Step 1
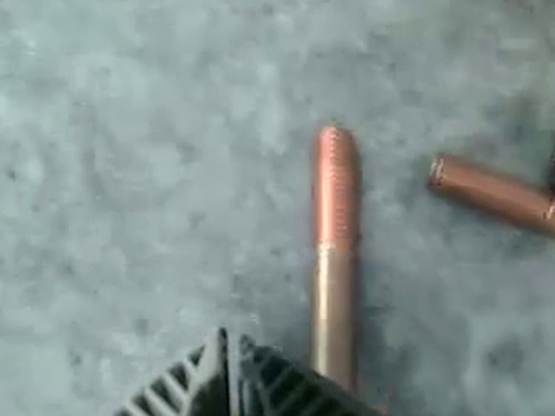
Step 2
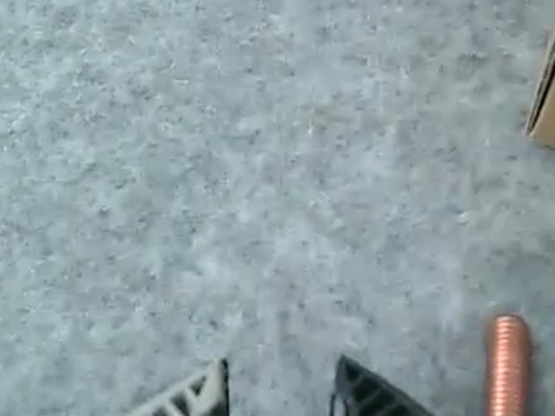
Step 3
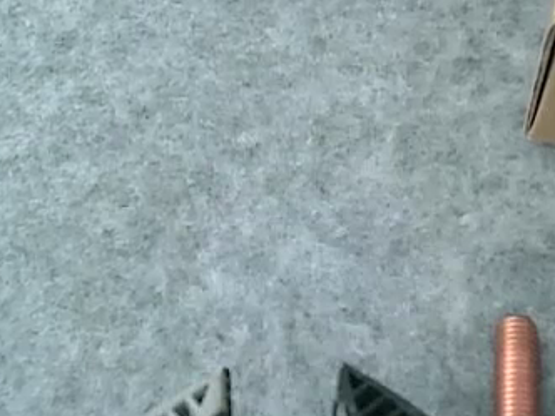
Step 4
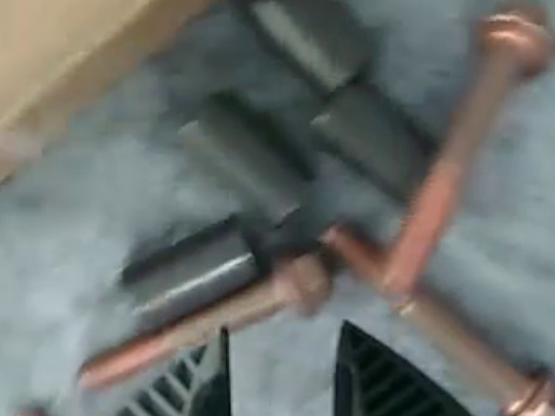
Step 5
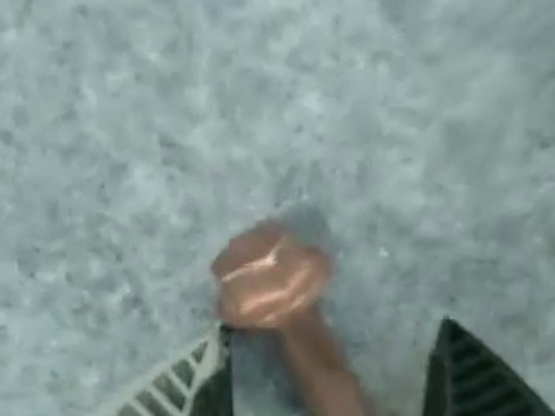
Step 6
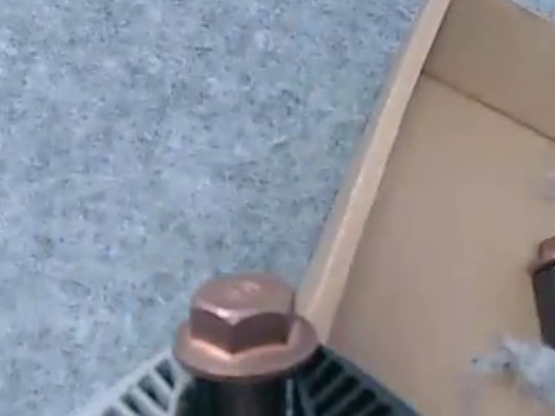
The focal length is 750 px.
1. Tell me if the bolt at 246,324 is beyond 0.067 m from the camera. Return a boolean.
True
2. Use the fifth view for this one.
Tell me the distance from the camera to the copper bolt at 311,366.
0.119 m.
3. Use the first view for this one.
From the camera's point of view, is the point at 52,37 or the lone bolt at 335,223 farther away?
The point at 52,37.
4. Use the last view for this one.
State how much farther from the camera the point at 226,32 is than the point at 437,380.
0.061 m.
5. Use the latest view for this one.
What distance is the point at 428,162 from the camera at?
0.239 m.
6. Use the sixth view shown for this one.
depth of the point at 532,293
0.221 m.
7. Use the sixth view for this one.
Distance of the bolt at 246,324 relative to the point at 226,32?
0.171 m.
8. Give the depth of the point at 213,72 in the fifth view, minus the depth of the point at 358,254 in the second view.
-0.060 m.
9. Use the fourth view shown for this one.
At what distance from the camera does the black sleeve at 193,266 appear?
0.190 m.
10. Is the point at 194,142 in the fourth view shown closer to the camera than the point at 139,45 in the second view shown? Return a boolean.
True
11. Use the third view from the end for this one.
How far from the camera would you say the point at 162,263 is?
0.192 m.
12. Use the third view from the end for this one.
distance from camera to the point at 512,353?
0.184 m.
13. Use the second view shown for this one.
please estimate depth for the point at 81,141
0.207 m.
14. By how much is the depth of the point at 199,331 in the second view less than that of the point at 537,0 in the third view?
0.044 m.
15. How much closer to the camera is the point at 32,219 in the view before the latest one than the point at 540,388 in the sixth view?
0.077 m.
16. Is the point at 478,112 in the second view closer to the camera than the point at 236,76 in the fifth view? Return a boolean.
False
